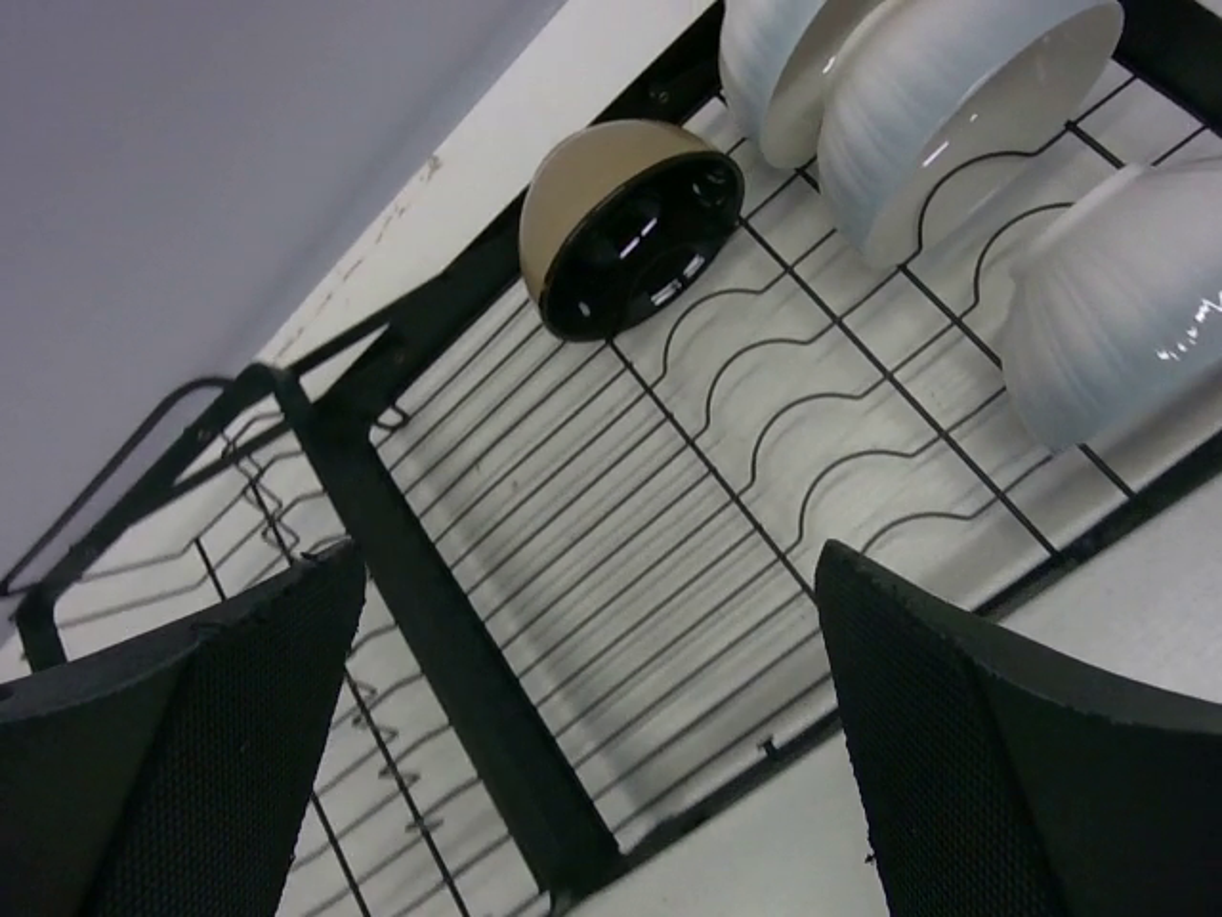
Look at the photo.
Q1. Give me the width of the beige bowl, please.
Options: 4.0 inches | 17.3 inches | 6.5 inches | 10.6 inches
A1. 4.0 inches

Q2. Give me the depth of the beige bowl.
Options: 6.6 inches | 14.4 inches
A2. 14.4 inches

